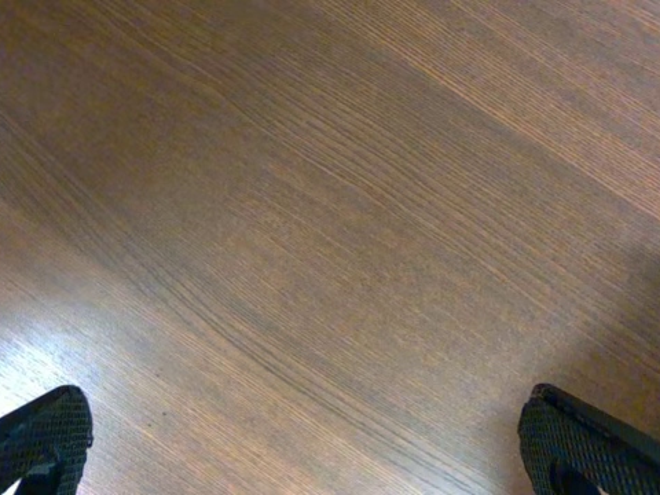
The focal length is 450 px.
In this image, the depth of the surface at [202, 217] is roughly 369 mm.
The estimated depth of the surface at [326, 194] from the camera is 363 mm.
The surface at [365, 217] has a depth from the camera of 361 mm.
